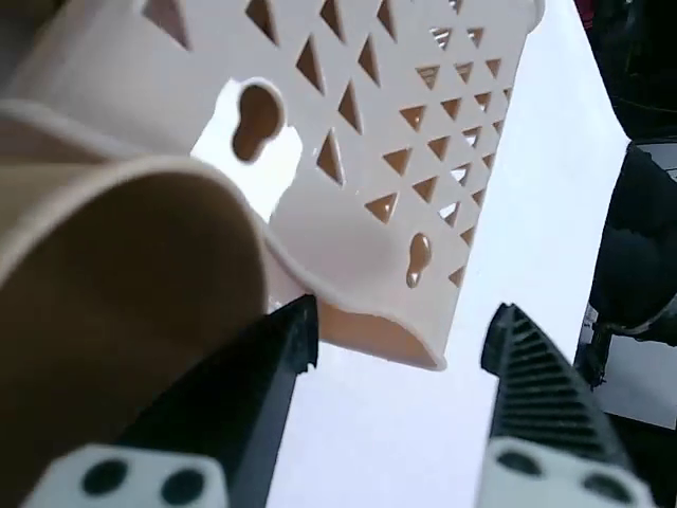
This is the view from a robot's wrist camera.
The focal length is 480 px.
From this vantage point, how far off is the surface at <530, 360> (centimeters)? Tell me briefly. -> 10.4 cm from the camera.
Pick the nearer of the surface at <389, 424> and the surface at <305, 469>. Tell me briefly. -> The surface at <305, 469> is the nearer one.
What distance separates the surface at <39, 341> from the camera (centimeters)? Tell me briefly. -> I'd estimate 13.7 cm.
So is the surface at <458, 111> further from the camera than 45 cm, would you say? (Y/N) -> N.
